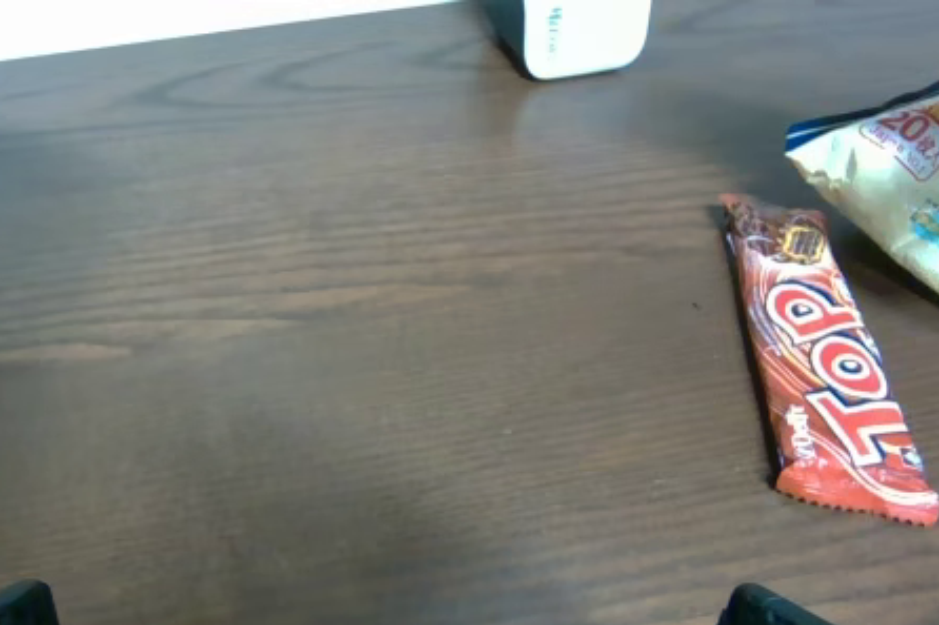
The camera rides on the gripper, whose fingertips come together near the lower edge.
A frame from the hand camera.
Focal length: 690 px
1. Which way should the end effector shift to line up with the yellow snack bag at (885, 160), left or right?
right
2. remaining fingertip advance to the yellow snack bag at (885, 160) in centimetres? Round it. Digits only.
24
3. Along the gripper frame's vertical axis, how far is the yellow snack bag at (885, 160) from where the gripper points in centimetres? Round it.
up by 3
